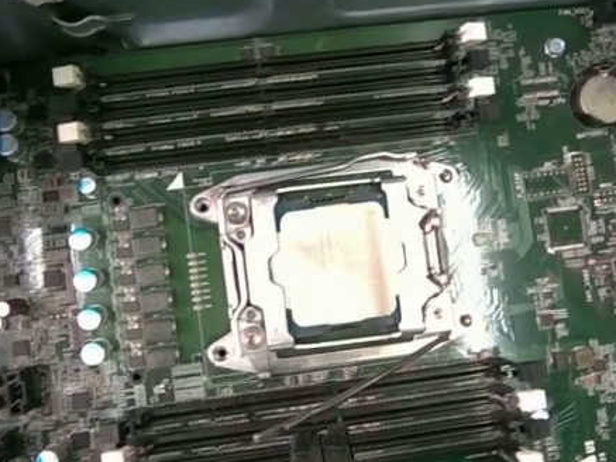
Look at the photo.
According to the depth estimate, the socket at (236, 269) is 0.207 meters from the camera.
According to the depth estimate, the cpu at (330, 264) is 0.206 meters from the camera.
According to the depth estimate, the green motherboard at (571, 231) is 0.223 meters from the camera.
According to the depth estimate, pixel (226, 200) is 0.209 meters from the camera.
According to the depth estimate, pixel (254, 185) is 0.209 meters from the camera.
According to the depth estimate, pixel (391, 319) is 0.209 meters from the camera.
